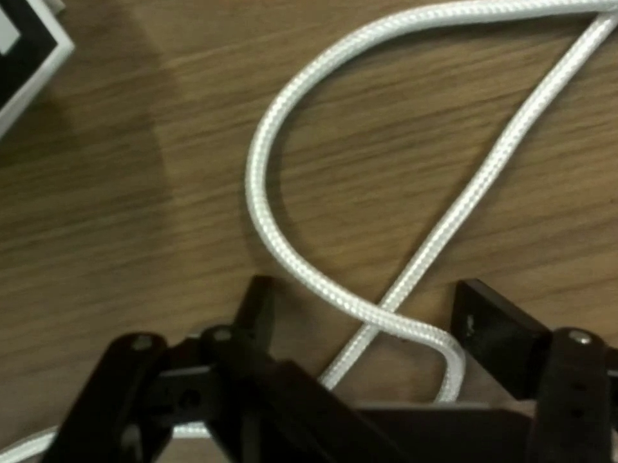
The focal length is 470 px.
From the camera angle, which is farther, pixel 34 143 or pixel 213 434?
pixel 34 143

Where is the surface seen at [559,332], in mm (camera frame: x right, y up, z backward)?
(63, -26, -124)

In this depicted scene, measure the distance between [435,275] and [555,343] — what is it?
0.053m

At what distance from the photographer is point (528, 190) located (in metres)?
0.163

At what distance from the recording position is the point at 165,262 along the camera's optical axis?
160mm

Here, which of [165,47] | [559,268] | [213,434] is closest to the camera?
[213,434]

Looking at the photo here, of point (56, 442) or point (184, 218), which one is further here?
point (184, 218)

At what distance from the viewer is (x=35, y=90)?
4.88 inches

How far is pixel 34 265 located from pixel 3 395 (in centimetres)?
5.3

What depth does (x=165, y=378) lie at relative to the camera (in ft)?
0.343

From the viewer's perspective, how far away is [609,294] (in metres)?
0.173

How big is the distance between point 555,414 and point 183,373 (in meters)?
0.077

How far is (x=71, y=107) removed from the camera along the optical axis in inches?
5.78

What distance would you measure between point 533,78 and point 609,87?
0.081 feet

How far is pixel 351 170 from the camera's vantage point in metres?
0.157

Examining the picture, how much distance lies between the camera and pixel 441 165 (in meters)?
0.159

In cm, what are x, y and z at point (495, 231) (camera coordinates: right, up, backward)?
(6.3, 0.0, -16.5)

